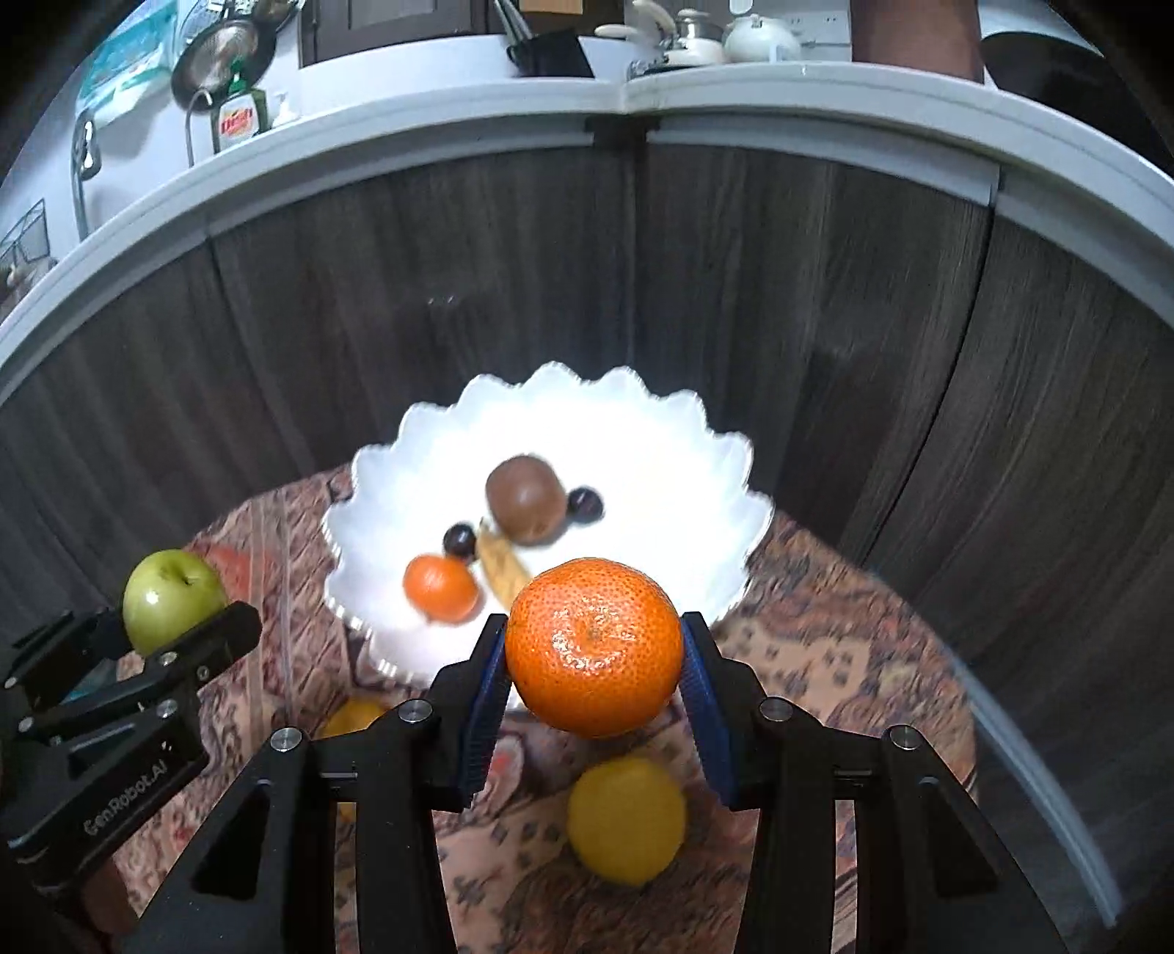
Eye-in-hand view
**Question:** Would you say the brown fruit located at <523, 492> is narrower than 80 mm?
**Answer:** yes

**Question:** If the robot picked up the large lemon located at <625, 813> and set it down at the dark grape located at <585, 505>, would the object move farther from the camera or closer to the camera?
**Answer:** farther

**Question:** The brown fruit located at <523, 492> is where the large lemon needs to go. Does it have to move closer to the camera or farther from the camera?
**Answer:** farther

